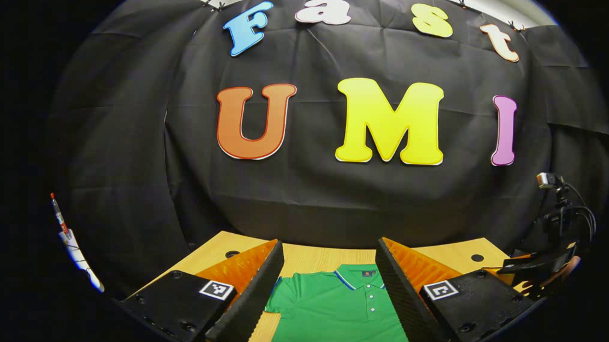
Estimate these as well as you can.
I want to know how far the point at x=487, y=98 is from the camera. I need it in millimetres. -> Its depth is about 412 mm.
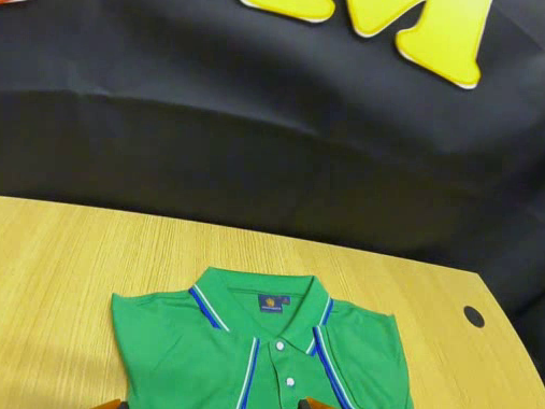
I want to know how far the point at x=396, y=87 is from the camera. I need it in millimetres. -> Its depth is about 411 mm.
